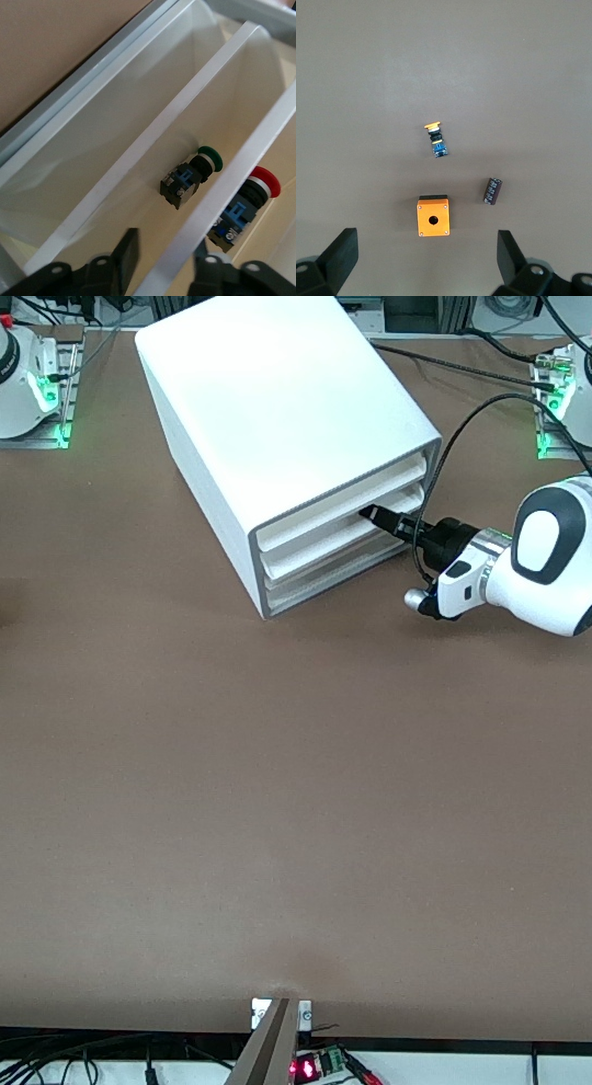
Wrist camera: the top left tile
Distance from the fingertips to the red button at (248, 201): 10 centimeters.
